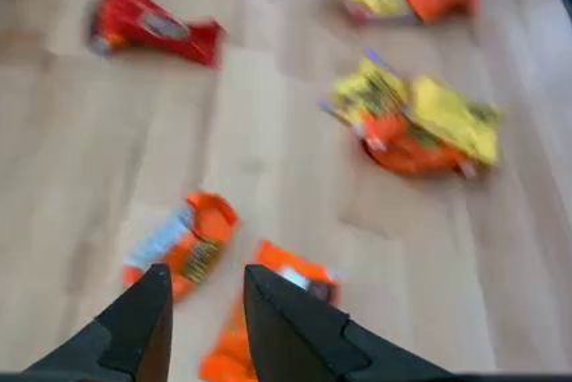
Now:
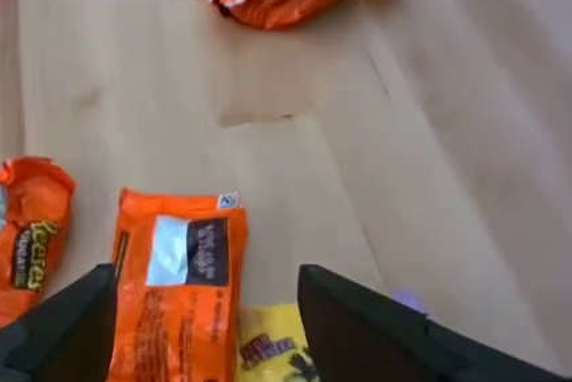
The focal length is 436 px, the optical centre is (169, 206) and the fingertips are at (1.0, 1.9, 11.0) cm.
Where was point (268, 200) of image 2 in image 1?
[356, 285]
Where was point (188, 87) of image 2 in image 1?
[323, 187]
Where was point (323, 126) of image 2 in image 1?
[406, 249]
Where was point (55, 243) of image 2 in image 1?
[214, 256]
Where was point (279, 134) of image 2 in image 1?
[376, 243]
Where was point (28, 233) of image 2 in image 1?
[202, 243]
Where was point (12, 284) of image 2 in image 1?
[183, 273]
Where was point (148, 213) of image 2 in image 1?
[279, 261]
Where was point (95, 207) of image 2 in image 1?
[241, 243]
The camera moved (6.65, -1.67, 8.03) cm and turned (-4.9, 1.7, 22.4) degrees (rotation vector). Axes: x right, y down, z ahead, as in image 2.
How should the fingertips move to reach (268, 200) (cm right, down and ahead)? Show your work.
Match in image 1: (356, 285)
Lens distortion: small
With the camera's turn undone = (356, 285) rotated by (4.9, -1.7, -22.4) degrees = (349, 174)
Disparity in x = 349 - 268 = 81 px
Pixels from centre = 349 - 169 = 180 px
Depth = (focal length * move right - pixels from centre * move ahead) / disparity = (436 * 6.65 - 180 * 8.03) / 81 = (2899.4 - 1445.4) / 81 = 1454 / 81 = 18.0 cm
Right of the camera = (x - centre x) * depth / focal length = (268 - 169) * 18.0 / 436 = 4.1 cm
Down from the camera = (y - centre y) * depth / focal length = (200 - 206) * 18.0 / 436 = -0.2 cm
Offset = (right, down, depth) - fingertips = (4.1, -0.2, 18.0) - (1.0, 1.9, 11.0) = (3.1, -2.1, 7.0) cm
Would closing now pinch that exact spot? no
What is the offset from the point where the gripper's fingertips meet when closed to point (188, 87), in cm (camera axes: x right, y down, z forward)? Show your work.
Match in image 1: (323, 187)
Lens distortion: small
With the camera's turn undone = (323, 187) rotated by (4.9, -1.7, -22.4) degrees = (285, 96)
Disparity in x = 285 - 188 = 97 px
Pixels from centre = 285 - 169 = 116 px
Depth = (focal length * move right - pixels from centre * move ahead) / disparity = (436 * 6.65 - 116 * 8.03) / 97 = (2899.4 - 931.48) / 97 = 1967.92 / 97 = 20.3 cm
Right of the camera = (x - centre x) * depth / focal length = (188 - 169) * 20.3 / 436 = 0.9 cm
Down from the camera = (y - centre y) * depth / focal length = (87 - 206) * 20.3 / 436 = -5.5 cm
Offset = (right, down, depth) - fingertips = (0.9, -5.5, 20.3) - (1.0, 1.9, 11.0) = (-0.1, -7.4, 9.3) cm
Would closing now pinch that exact spot? no
